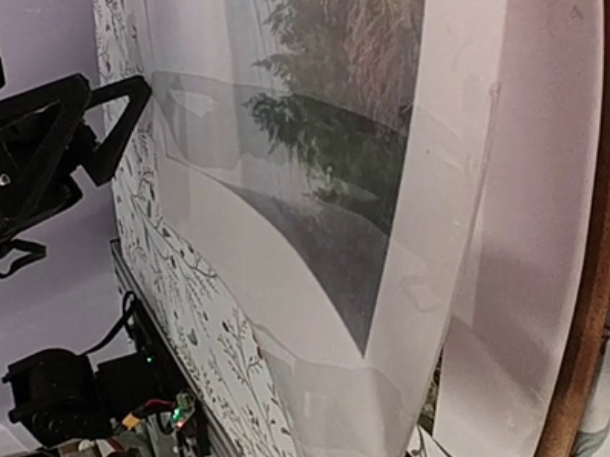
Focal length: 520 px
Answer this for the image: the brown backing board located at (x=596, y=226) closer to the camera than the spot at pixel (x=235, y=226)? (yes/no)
Yes.

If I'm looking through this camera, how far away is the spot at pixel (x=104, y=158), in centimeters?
32.8 cm.

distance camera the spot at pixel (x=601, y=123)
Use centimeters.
8.5 cm.

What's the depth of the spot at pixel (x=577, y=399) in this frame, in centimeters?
10.2 cm.

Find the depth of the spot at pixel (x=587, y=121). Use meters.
0.086 m.

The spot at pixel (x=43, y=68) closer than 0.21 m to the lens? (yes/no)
No.

